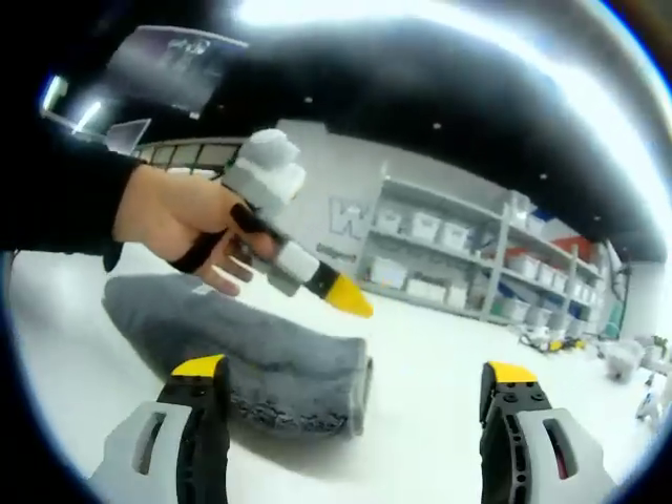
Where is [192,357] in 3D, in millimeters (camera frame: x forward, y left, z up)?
(134, 128, -78)

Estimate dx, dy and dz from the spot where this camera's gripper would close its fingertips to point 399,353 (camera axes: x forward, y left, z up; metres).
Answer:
(0.233, -0.073, -0.106)

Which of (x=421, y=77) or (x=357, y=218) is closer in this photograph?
(x=421, y=77)

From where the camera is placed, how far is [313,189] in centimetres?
275.0

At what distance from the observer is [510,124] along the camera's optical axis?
1.646 meters

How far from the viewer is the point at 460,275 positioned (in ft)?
8.815

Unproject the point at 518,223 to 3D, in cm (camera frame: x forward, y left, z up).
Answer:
(210.5, -200.9, 45.6)

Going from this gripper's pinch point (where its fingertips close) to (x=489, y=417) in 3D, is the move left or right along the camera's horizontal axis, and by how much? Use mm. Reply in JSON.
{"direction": "right", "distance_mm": 43}

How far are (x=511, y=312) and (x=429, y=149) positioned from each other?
2.436 metres

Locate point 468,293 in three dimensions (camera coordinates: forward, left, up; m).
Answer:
(2.666, -1.572, -0.434)

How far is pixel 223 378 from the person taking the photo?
0.275ft

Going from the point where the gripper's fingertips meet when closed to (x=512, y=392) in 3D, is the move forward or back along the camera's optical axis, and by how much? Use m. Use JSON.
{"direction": "back", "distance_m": 0.066}

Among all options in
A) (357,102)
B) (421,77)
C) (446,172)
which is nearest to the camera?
(421,77)

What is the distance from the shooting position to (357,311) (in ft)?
0.620

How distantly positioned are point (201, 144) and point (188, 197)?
4922 mm

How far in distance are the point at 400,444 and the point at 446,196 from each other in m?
2.348

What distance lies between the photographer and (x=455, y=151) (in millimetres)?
2609

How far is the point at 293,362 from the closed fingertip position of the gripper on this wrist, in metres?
0.094

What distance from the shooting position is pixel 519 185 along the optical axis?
2585 millimetres

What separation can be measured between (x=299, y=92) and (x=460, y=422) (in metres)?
3.186

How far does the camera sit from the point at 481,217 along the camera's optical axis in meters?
2.273

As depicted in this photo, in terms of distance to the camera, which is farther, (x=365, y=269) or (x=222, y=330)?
(x=365, y=269)

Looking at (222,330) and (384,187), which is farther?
(384,187)

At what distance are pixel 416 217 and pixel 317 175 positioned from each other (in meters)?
1.440

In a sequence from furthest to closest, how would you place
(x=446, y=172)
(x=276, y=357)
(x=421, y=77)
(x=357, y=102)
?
1. (x=446, y=172)
2. (x=357, y=102)
3. (x=421, y=77)
4. (x=276, y=357)

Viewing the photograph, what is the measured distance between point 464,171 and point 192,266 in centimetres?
338.0

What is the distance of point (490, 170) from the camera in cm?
260.7
